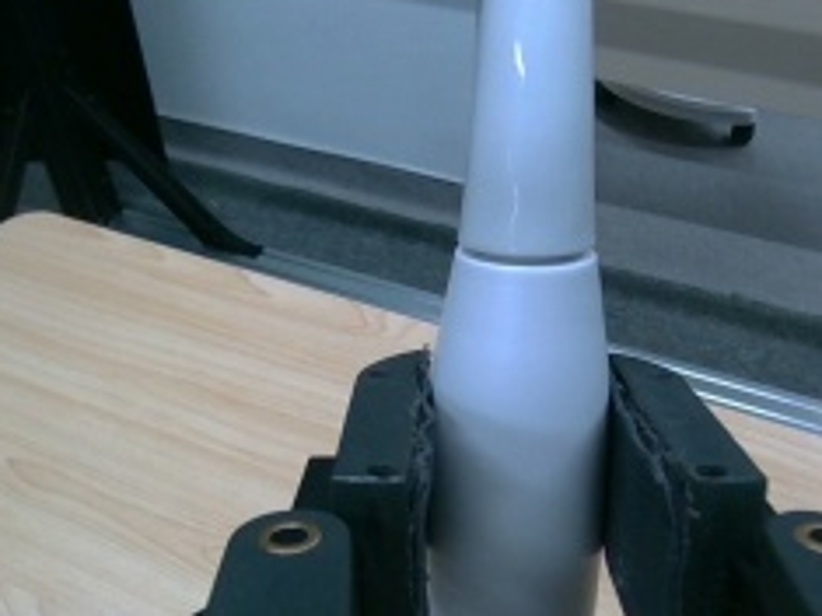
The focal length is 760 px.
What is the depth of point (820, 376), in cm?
123.5
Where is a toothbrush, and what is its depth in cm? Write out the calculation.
Pixel: (519, 383)
Edges: (431, 365), (606, 370)
Size in pixels = √((606 - 431)² + (370 - 365)²) = 175 px
Real size ≈ 2.1 cm
Depth = focal length · real size / size in pixels = 760 · 2.1 / 175 = 9.1 cm
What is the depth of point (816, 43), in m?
1.126
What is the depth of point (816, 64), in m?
1.146
